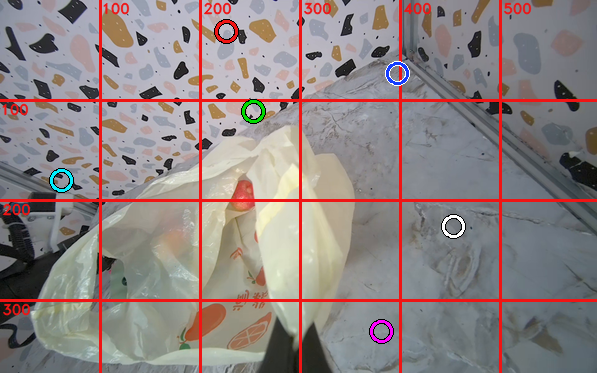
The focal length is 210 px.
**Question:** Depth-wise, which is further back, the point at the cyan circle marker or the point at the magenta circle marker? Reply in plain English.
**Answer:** I think the point at the cyan circle marker.

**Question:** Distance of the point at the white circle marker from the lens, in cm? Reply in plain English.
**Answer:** Maybe 29.6 centimetres.

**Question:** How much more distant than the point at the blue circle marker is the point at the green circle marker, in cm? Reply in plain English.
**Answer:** That's about 14.4 centimetres.

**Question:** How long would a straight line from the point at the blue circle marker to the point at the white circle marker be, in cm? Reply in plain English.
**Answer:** About 36.9 centimetres, straight-line.

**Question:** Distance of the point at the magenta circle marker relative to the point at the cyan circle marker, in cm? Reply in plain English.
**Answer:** About 101.1 centimetres.

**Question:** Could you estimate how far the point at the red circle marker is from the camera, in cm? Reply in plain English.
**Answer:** It's about 49.6 centimetres away.

